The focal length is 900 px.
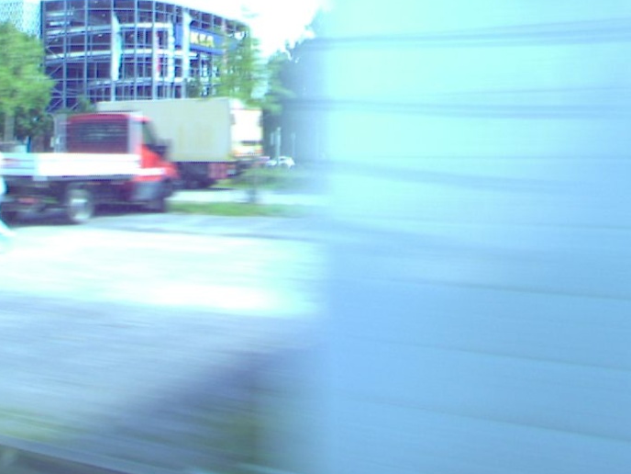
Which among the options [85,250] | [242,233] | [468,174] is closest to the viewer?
[468,174]

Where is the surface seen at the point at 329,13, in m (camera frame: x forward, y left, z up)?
(3.19, -0.05, 0.76)

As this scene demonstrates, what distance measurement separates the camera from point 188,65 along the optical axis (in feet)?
217

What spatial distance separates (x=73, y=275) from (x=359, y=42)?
801 cm

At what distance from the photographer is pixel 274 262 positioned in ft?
41.0

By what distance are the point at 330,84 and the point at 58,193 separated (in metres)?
15.3

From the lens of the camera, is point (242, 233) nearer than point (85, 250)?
No

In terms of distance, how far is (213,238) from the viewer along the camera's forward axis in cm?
1552

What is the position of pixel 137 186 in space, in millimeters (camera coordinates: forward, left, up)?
(19610, 3941, 1041)

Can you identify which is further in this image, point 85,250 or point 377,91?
point 85,250

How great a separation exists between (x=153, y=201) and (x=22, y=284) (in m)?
10.8

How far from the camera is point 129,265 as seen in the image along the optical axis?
11.6 m

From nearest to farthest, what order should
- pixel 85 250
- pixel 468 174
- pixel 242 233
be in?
pixel 468 174, pixel 85 250, pixel 242 233

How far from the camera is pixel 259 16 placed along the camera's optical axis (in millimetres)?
21115

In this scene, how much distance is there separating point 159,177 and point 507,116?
17897 mm

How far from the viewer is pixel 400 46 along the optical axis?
3097mm

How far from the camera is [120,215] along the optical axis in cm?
1975

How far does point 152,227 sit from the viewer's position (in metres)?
17.1

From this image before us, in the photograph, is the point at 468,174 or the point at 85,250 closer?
the point at 468,174

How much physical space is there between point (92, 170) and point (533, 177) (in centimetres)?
1560

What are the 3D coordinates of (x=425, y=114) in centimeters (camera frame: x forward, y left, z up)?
(310, -36, 39)

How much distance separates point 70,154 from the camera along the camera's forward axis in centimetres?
1992

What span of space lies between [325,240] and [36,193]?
1468 centimetres
